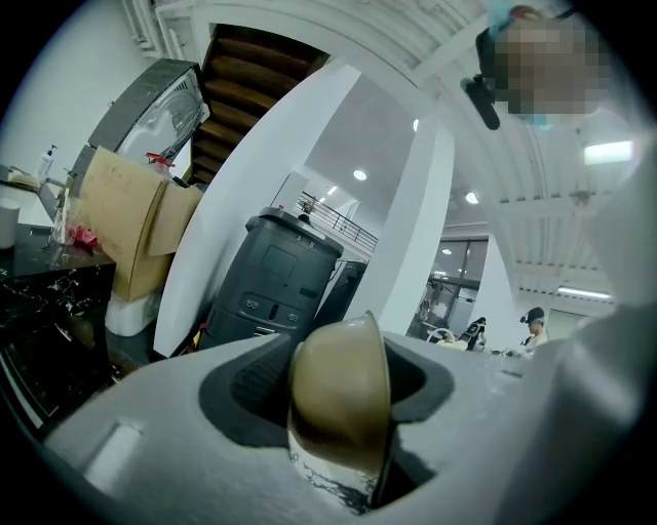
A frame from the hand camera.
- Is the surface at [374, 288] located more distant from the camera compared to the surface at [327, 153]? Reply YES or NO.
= NO.
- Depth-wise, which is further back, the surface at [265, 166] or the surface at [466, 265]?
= surface at [466, 265]
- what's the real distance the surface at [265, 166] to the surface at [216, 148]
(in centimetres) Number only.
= 170.6
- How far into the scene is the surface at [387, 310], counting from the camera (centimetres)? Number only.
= 59.6
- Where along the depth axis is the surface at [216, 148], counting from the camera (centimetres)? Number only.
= 160.7
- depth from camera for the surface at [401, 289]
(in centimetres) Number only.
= 61.6
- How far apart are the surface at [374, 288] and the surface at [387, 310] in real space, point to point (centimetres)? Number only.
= 13.1
